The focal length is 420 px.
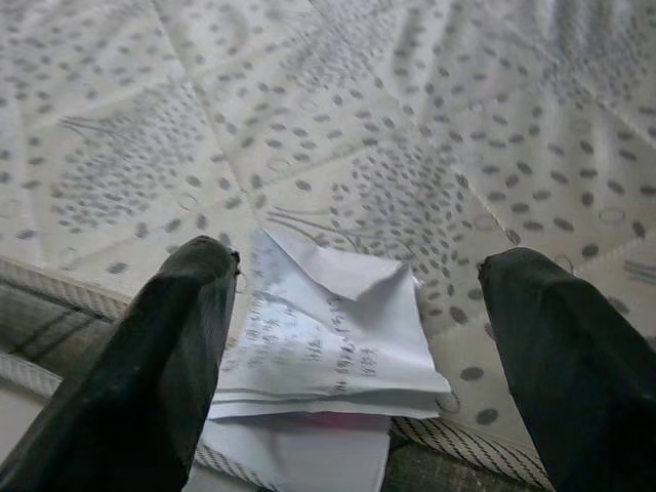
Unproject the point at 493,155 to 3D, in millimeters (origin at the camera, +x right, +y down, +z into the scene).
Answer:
(83, -44, 206)

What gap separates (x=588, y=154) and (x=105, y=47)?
292 mm

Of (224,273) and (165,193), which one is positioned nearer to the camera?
(224,273)

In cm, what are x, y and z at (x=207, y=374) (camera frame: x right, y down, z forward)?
(-2.3, 2.6, 8.2)

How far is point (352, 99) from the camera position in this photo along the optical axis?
0.23 metres

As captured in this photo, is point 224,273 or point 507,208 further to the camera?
point 507,208

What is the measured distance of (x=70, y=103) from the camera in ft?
0.80

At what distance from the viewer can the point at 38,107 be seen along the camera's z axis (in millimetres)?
244

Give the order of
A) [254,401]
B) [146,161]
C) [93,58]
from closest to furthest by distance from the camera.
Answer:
1. [254,401]
2. [146,161]
3. [93,58]

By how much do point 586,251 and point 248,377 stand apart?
5.85 inches

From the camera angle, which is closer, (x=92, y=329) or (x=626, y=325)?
(x=626, y=325)

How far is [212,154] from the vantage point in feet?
0.71

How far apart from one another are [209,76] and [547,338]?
0.777 ft

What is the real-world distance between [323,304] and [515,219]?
9.8 cm

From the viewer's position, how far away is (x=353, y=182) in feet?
0.66

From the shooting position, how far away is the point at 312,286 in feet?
0.51

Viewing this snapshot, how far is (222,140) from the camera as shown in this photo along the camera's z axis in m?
0.22

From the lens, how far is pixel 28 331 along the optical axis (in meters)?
0.19

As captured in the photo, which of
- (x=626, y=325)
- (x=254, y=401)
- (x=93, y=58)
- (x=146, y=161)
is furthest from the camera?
(x=93, y=58)

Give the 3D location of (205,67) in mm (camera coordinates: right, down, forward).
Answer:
(-73, -108, 253)

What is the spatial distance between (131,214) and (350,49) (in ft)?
0.52

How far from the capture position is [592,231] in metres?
0.18

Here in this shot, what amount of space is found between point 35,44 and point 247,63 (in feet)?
0.48
